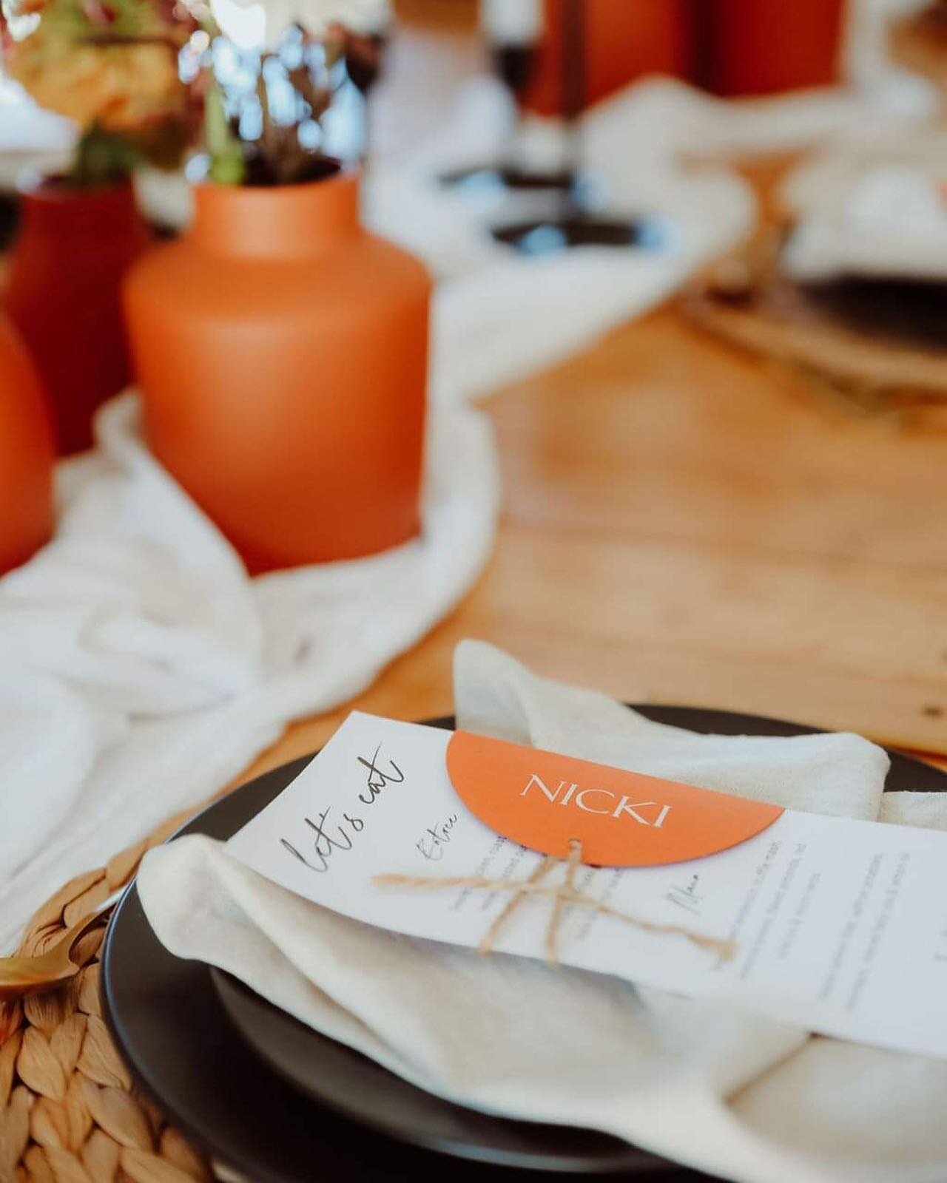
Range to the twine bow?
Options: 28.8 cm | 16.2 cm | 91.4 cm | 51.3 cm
51.3 cm
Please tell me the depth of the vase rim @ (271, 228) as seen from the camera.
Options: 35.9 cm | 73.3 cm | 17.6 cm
73.3 cm
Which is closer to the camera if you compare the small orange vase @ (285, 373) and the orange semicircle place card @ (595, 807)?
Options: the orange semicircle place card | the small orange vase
the orange semicircle place card
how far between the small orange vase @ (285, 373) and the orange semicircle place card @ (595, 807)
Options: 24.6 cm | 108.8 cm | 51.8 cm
24.6 cm
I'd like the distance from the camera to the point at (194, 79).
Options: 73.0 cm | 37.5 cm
73.0 cm
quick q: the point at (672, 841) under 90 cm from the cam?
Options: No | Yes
Yes
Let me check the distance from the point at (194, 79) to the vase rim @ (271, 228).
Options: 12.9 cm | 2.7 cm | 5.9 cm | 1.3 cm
5.9 cm
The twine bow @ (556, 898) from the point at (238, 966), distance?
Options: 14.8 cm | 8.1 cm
8.1 cm
